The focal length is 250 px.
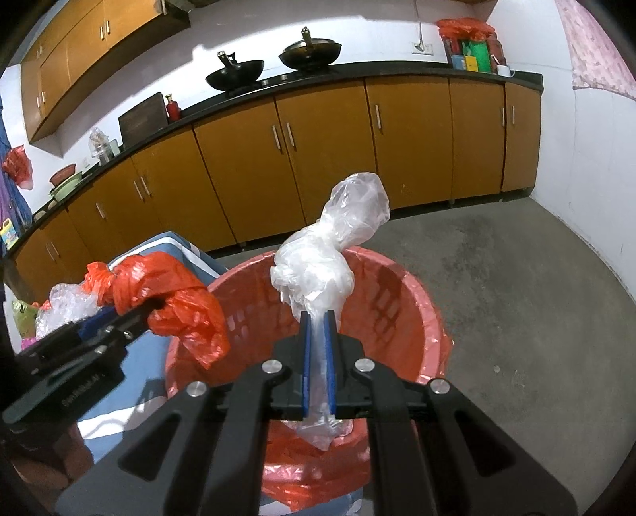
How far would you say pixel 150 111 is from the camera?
1141 millimetres

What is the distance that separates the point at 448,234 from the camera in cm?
105.7

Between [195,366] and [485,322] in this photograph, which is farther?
[485,322]

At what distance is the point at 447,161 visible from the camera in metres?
1.02

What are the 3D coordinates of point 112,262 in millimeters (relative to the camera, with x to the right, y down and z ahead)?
(-498, 8, 440)

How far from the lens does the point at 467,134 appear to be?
927mm

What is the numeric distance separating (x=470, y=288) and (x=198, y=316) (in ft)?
3.05

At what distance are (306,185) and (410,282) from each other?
92.8 centimetres

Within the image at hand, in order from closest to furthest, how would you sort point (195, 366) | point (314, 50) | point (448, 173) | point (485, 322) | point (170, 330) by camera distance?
1. point (170, 330)
2. point (195, 366)
3. point (485, 322)
4. point (314, 50)
5. point (448, 173)

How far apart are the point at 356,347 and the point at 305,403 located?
0.03 metres

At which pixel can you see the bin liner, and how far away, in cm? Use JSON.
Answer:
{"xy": [402, 301], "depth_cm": 24.9}

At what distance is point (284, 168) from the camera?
102.4 centimetres

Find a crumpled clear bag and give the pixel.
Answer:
(338, 246)

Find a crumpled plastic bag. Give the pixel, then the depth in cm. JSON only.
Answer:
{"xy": [318, 273], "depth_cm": 13.5}

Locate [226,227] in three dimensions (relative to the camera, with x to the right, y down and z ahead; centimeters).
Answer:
(-46.0, -16.1, 117.7)

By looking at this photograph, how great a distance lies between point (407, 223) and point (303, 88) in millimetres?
815

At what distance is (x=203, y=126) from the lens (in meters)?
0.86

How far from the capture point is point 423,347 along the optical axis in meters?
0.18

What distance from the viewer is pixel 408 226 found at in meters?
1.17
